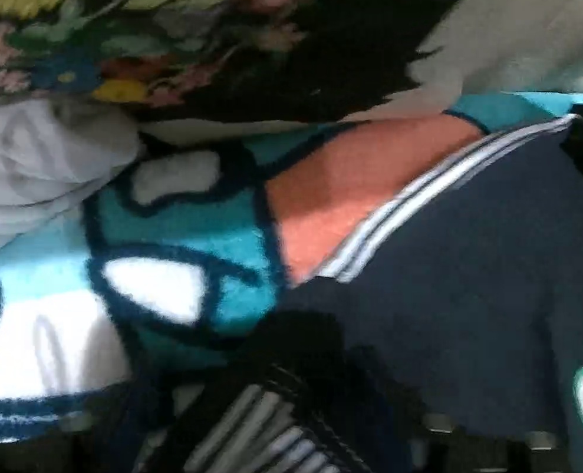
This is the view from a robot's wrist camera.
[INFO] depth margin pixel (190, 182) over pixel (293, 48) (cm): 6.3
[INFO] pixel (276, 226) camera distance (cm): 13.1
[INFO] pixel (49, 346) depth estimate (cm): 10.3
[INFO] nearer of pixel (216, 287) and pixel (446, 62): pixel (446, 62)
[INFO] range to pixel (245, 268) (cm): 12.3
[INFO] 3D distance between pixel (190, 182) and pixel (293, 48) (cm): 7.8
